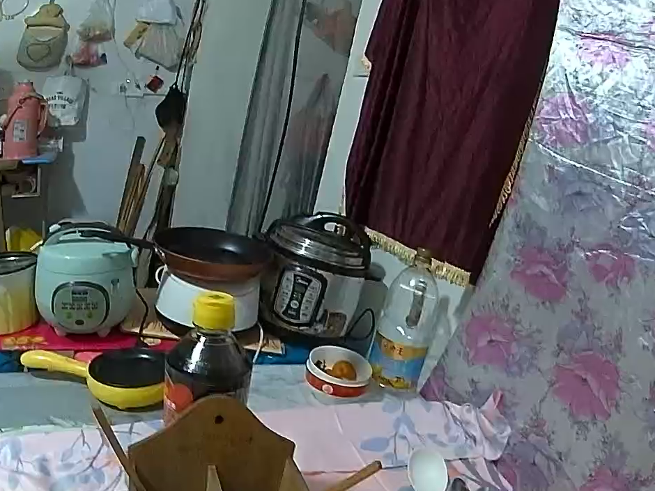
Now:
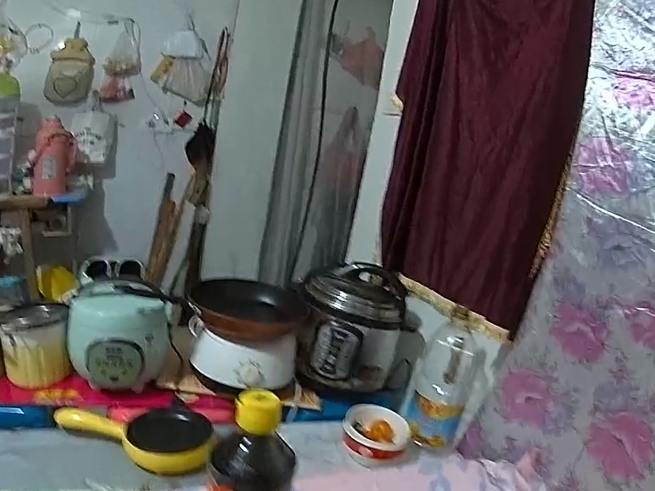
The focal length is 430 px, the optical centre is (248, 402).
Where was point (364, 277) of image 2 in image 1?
[329, 227]
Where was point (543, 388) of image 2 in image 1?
[506, 331]
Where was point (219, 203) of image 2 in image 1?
[188, 165]
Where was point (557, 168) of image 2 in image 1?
[520, 120]
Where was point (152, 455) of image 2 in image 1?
[115, 390]
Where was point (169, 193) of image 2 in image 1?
[139, 156]
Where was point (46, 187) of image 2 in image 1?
[16, 150]
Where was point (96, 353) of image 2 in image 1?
[62, 296]
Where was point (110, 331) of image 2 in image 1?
[76, 275]
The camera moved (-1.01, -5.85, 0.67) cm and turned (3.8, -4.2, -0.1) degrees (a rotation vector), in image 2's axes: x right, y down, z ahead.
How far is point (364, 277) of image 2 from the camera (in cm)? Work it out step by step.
Same point in image 1: (329, 227)
Lens distortion: too large to triangulate
Depth ~ 95.9 cm
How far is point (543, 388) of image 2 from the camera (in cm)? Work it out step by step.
Same point in image 1: (506, 331)
Lens distortion: too large to triangulate
Depth ~ 61.5 cm
